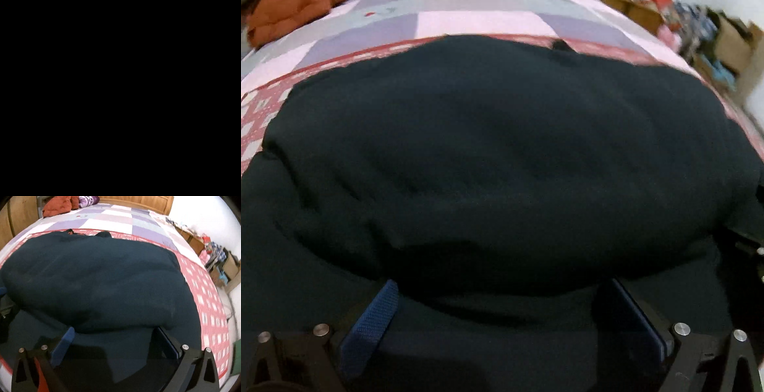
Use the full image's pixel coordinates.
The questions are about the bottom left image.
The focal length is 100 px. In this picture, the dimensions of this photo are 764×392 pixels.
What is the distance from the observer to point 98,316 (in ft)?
0.31

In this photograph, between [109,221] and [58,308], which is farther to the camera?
[109,221]

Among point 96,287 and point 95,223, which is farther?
point 95,223

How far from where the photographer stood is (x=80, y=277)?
107mm

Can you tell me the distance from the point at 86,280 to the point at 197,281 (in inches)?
18.67

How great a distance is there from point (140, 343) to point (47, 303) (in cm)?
11.9

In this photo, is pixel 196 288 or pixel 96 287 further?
pixel 196 288

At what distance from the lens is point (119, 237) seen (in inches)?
15.64

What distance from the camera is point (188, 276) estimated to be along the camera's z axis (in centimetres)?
33.7

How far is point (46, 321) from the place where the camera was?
3.58 inches

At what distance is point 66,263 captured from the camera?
0.11m

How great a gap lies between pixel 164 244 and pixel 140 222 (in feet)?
1.25

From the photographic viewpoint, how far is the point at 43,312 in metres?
0.09

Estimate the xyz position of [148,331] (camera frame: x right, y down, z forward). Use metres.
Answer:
(0.033, 0.042, 0.102)

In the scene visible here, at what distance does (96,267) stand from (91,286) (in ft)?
0.09

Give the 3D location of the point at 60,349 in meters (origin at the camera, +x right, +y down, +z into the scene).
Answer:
(-0.053, 0.049, 0.062)

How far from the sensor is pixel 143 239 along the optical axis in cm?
43.6
